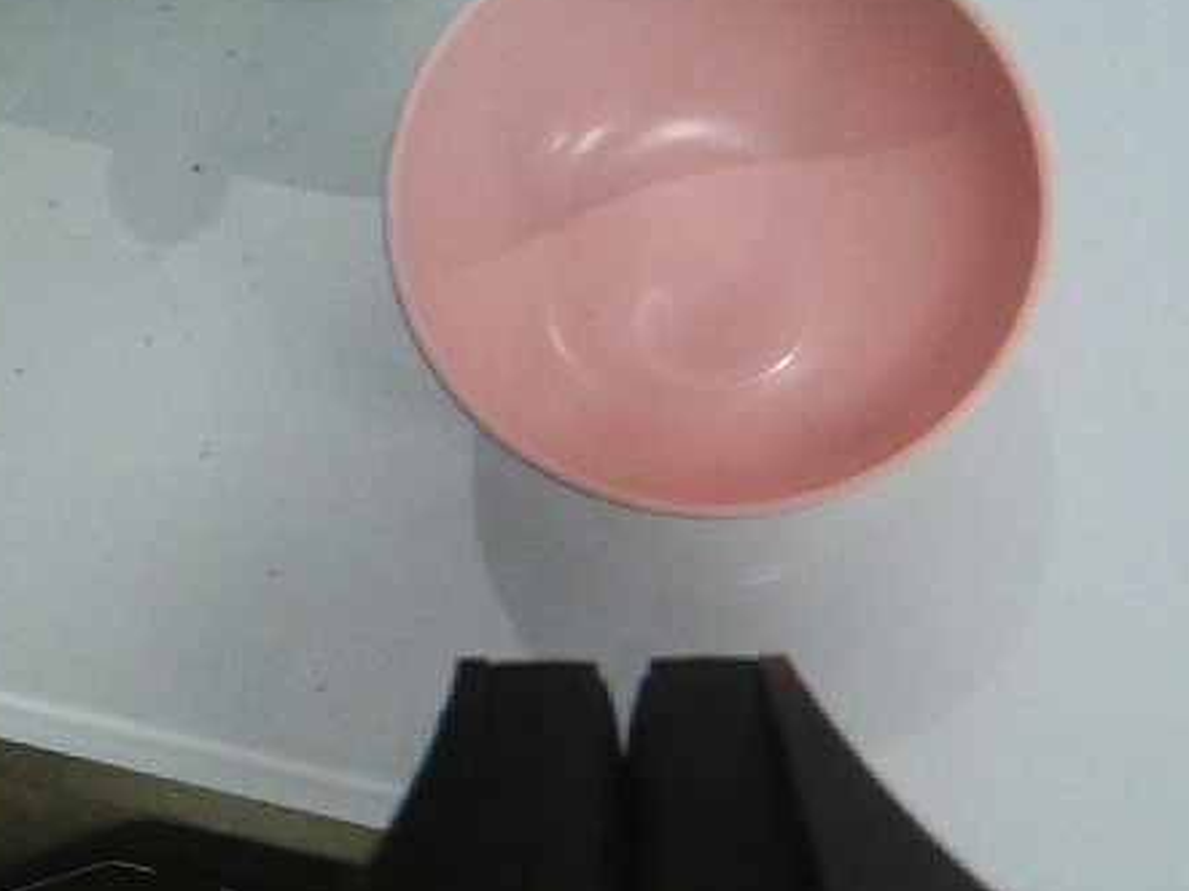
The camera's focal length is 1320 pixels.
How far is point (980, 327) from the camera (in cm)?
28.2
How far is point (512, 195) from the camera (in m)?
0.30
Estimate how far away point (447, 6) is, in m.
0.35
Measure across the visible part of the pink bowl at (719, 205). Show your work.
Actual span: about 13.4 cm
Opposite edges: (388, 207), (1045, 207)
Span in the image = 1045 - 388 = 657 px
